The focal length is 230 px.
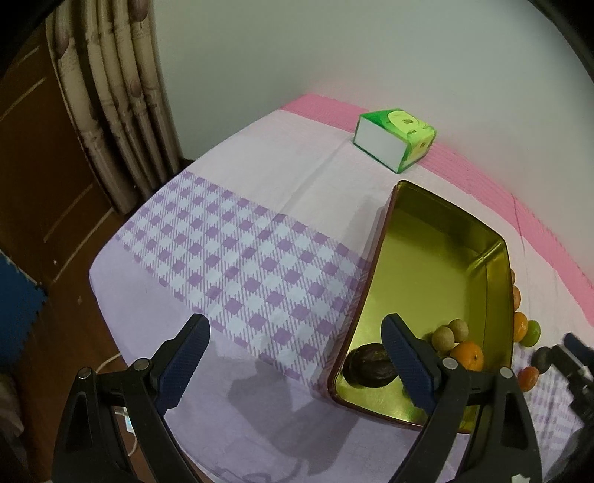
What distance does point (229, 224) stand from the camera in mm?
242

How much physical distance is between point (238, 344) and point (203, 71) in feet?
2.653

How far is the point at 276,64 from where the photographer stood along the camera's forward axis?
17.44 inches

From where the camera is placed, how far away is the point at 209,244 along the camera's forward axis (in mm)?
227

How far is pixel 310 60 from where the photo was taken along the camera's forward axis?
15.77 inches

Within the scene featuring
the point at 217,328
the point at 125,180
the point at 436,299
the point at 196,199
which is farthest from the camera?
the point at 125,180

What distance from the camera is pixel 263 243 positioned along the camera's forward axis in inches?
9.08

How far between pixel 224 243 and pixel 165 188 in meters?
0.134

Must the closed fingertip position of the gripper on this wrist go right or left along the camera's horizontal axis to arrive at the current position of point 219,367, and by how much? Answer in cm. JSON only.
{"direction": "left", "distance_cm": 6.2}

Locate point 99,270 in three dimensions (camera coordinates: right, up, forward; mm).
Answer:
(-233, -21, 198)

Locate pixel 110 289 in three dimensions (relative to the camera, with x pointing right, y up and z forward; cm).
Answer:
(-20.4, -4.0, 18.9)

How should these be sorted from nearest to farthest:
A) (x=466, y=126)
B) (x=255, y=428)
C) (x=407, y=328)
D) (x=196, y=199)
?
(x=407, y=328), (x=255, y=428), (x=196, y=199), (x=466, y=126)

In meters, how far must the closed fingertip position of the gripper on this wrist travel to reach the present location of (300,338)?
0.064

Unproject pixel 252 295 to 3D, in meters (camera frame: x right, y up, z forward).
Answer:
(-0.039, -0.038, 0.201)

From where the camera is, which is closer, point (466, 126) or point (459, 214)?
point (459, 214)

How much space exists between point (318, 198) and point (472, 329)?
0.240 m

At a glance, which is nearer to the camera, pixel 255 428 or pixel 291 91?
pixel 255 428

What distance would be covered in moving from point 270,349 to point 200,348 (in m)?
0.092

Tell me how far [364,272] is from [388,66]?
17.67 inches

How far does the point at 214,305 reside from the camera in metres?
0.194

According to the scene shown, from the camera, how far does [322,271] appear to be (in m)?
0.217

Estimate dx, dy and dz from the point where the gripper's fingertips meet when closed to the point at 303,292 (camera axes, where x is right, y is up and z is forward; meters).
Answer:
(0.007, -0.001, 0.074)

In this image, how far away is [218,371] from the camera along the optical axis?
0.163 metres

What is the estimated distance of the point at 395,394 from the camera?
0.519ft

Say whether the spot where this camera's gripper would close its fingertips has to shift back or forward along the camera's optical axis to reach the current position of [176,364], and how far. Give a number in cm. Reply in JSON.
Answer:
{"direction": "back", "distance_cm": 5.9}

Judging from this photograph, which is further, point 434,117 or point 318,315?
point 434,117

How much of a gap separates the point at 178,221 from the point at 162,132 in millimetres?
842
